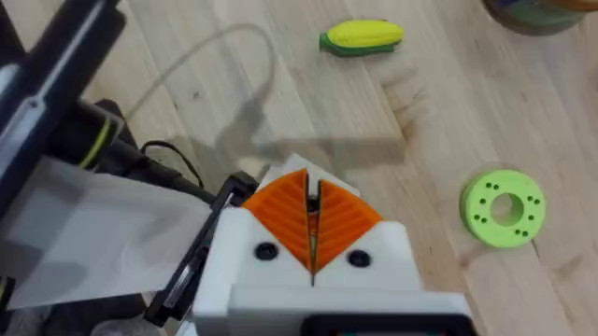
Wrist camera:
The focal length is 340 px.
To grasp the yellow toy corn, the gripper must open about 0.037 meters.
A ruler laid along the yellow toy corn would read about 0.090 meters.
The olive bucket appears at a camera distance of 0.347 meters.
